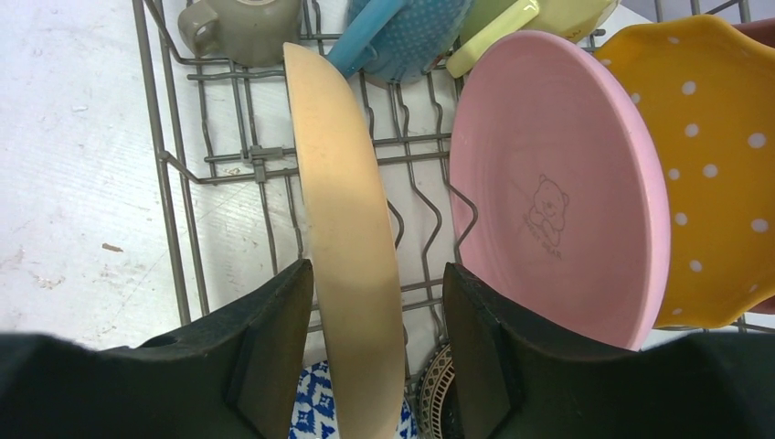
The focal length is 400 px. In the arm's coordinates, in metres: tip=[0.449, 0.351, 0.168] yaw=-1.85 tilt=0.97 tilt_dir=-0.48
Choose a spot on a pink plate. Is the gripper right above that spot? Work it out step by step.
Pink plate: at (556, 168)
Where the gripper would land: (322, 257)
Gap right in the image ≈ 0.101 m
Gap up in the image ≈ 0.049 m
Image right, in the arm's axes = (cos(yaw), sin(yaw)) = (cos(-1.85), sin(-1.85)) = (-0.276, -0.961)
Image up, in the arm's axes = (-sin(yaw), cos(yaw)) = (0.961, -0.276)
Move = gap right × image right + gap up × image up = 0.101 × (-0.276, -0.961) + 0.049 × (0.961, -0.276) = (0.019, -0.111) m
New position = tip + move = (0.449, 0.351) + (0.019, -0.111) = (0.468, 0.240) m
Length of the move = √(0.019² + (-0.111)²) = 0.113 m
Lined up (within 0.02 m)? 0.113 ≥ 0.02, so no
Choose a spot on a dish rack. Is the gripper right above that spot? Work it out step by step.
Dish rack: at (412, 148)
Where the gripper would land: (322, 257)
Gap right in the image ≈ 0.071 m
Gap up in the image ≈ 0.088 m
Image right, in the arm's axes = (cos(yaw), sin(yaw)) = (cos(-1.85), sin(-1.85)) = (-0.276, -0.961)
Image up, in the arm's axes = (-sin(yaw), cos(yaw)) = (0.961, -0.276)
Move = gap right × image right + gap up × image up = 0.071 × (-0.276, -0.961) + 0.088 × (0.961, -0.276) = (0.065, -0.093) m
New position = tip + move = (0.449, 0.351) + (0.065, -0.093) = (0.514, 0.258) m
Length of the move = √(0.065² + (-0.093)²) = 0.113 m
Lined up (within 0.02 m)? 0.113 ≥ 0.02, so no
